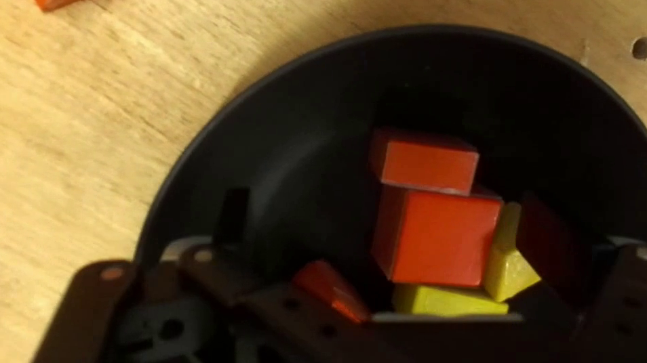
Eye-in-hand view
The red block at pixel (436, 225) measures 4.3 cm across.
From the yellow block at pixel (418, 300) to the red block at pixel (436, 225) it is 3.1 cm.
